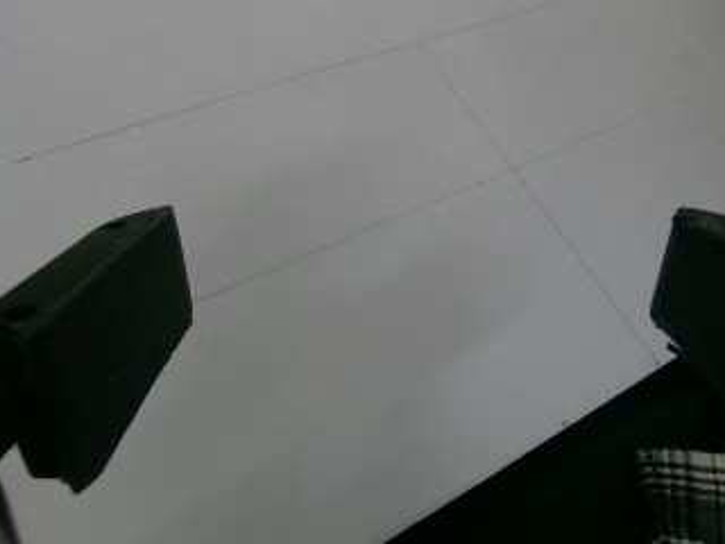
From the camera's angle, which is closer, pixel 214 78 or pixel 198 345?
pixel 198 345

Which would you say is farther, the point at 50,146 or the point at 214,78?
the point at 214,78

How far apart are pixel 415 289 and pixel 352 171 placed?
64 millimetres

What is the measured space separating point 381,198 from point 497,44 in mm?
125

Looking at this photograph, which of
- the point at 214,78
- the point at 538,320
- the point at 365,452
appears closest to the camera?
the point at 365,452

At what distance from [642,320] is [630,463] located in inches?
2.33

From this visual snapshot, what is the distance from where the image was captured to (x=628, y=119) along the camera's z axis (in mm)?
252

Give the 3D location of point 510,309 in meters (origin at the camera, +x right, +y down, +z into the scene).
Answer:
(0.062, 0.015, 0.201)

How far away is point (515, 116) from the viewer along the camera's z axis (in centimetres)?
24.7

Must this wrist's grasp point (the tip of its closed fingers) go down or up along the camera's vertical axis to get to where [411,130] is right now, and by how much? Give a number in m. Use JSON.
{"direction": "up", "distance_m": 0.064}

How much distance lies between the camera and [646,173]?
0.777 ft

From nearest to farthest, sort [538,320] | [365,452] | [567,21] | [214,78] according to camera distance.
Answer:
[365,452]
[538,320]
[214,78]
[567,21]

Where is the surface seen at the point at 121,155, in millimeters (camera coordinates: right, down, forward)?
(-106, -51, 222)

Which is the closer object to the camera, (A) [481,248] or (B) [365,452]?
(B) [365,452]

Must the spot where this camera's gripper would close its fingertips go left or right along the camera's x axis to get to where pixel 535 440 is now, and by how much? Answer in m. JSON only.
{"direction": "right", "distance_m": 0.054}

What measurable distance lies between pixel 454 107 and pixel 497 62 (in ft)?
0.145

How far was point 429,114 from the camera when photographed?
24.4cm

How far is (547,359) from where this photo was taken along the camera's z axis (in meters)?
0.192

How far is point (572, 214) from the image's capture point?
8.79 inches

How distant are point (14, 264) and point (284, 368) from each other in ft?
0.370

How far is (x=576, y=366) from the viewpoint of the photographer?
0.192m

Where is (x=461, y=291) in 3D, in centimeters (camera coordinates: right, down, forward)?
(4.1, 0.8, 20.3)

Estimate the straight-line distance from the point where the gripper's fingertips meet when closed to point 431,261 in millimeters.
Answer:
103

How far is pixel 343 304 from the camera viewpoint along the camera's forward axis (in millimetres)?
197

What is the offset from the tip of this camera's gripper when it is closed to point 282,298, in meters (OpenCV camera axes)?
(-0.042, 0.015, 0.090)

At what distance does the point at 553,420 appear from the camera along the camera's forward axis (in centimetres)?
18.2
